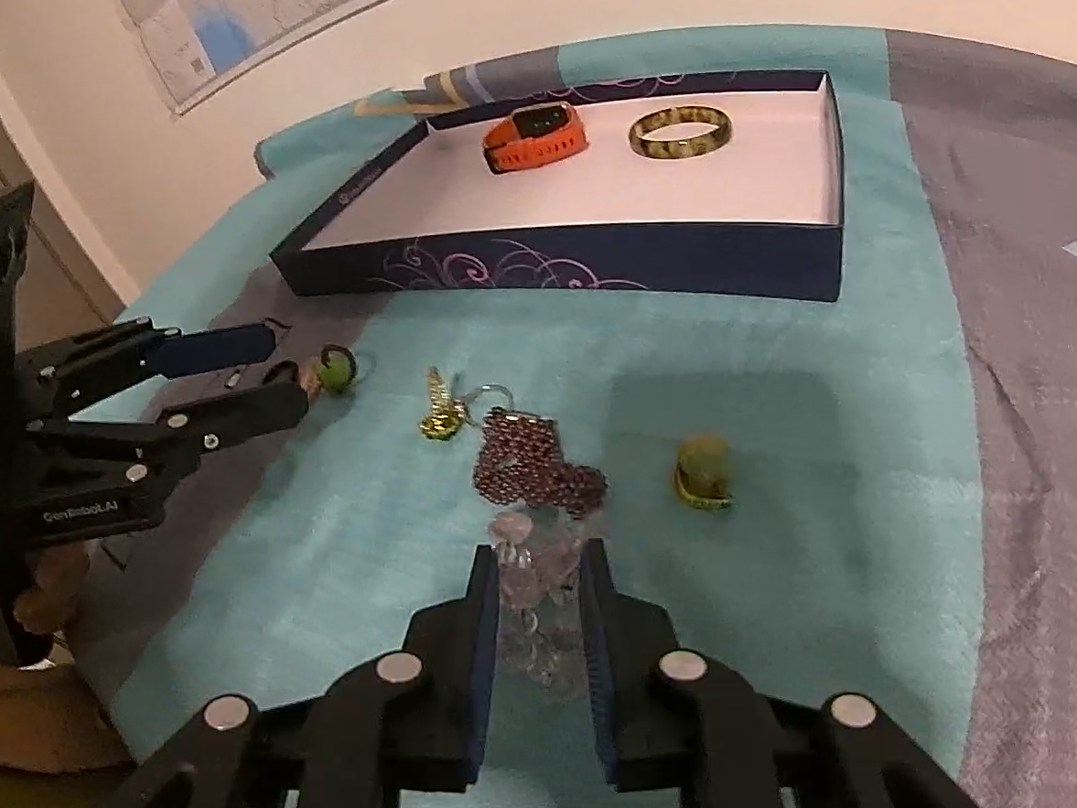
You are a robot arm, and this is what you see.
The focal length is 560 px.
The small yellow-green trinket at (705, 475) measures 1.6 centimeters across.
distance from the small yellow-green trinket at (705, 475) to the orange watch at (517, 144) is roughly 25.5 centimeters
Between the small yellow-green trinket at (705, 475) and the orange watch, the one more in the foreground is the small yellow-green trinket.
